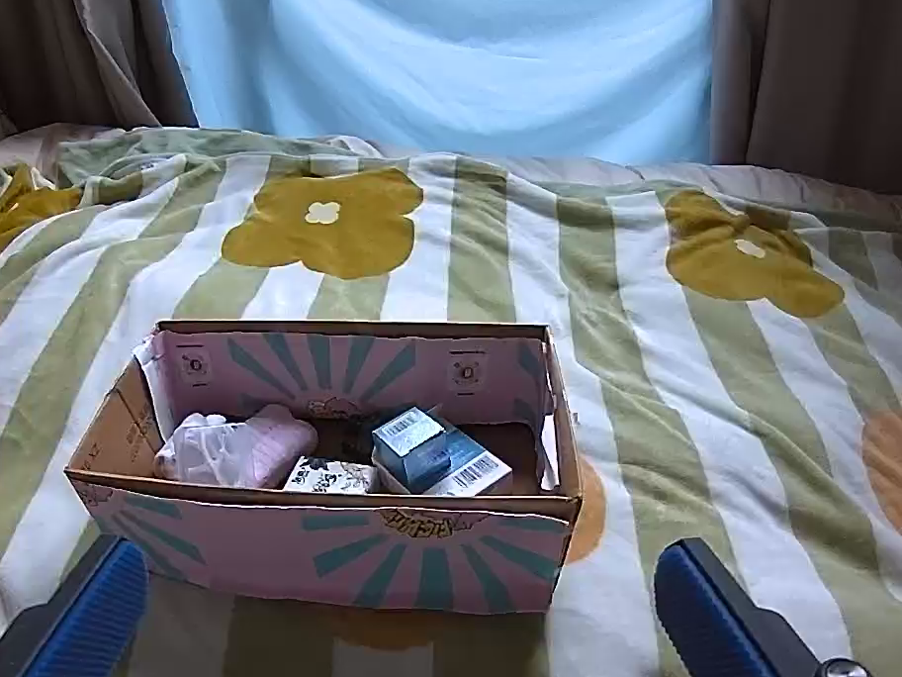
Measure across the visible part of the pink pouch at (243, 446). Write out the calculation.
Real size ~ 11.7 cm
Endpoints: (161, 446), (314, 446)
Apparent size = 314 - 161 = 153 px
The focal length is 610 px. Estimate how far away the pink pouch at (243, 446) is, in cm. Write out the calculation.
Depth = focal length * real size / apparent size = 610 * 11.7 / 153 = 46.6 cm
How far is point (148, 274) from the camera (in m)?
0.628
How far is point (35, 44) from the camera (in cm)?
94.7
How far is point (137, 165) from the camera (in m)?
0.837
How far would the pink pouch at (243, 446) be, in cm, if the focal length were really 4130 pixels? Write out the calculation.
Depth = focal length * real size / apparent size = 4130 * 11.7 / 153 = 315.8 cm
